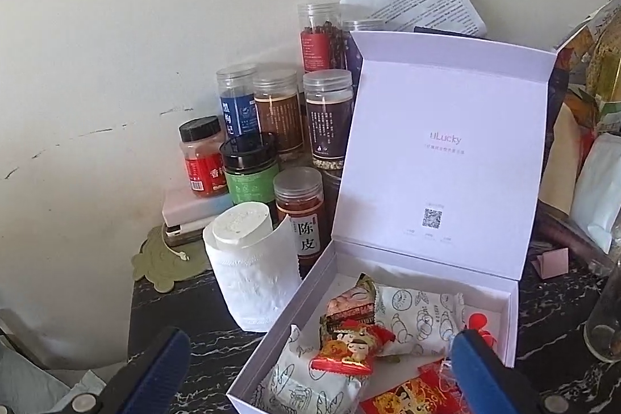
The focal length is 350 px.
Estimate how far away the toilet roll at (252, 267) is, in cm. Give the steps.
Actual size ≈ 8.6 cm
Edge pixels: (217, 281), (297, 250)
Size in the image = √((297 - 217)² + (281 - 250)²) = 86 px
Depth = focal length · actual size / size in the image = 350 · 8.6 / 86 = 35.0 cm
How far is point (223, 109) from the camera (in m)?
0.46
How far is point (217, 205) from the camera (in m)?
0.50
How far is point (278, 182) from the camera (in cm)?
41.1
